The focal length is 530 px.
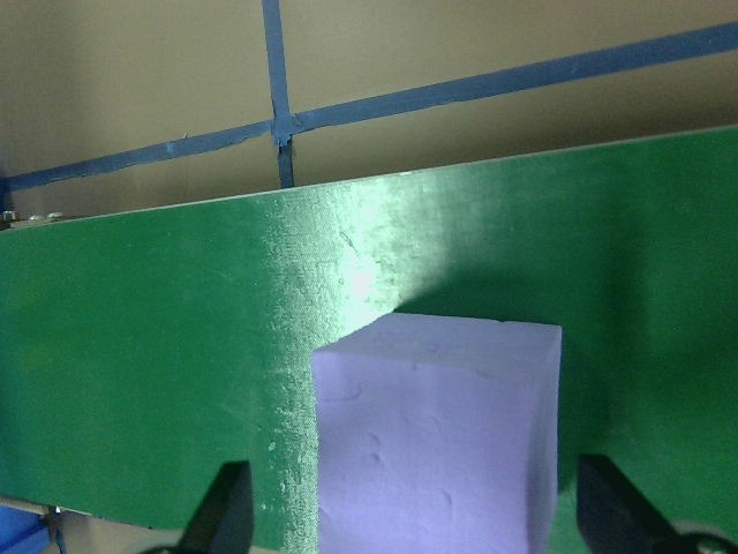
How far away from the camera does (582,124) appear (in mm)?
220

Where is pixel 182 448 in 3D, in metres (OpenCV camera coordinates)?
(-0.084, 0.075, 0.234)

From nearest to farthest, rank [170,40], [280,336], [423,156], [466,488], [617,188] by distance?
[466,488]
[617,188]
[280,336]
[423,156]
[170,40]

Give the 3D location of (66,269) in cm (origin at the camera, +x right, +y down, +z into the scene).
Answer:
(-14.3, -0.3, 24.8)

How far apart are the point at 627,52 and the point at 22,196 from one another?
1.244 ft

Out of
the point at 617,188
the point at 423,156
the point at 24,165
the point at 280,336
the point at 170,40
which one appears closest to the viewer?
the point at 617,188

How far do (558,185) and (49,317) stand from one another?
9.42 inches

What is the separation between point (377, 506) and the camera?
13.9 centimetres

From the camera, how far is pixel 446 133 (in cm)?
24.3

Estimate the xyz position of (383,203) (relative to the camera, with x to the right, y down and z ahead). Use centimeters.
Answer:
(0.3, -2.4, 17.9)

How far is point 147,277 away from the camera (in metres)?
0.227

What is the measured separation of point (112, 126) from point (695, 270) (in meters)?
0.319

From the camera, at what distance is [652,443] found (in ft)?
0.518

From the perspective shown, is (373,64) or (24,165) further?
(24,165)

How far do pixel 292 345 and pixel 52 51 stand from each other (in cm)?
27.8

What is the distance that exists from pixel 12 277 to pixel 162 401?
108mm

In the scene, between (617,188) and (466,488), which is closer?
(466,488)

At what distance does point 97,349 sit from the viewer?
0.808ft

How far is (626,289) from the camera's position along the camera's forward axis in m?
0.154

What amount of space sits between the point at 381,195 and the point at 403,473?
89mm

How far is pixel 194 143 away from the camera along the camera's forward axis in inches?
11.87

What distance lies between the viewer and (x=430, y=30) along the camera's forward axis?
24.0cm
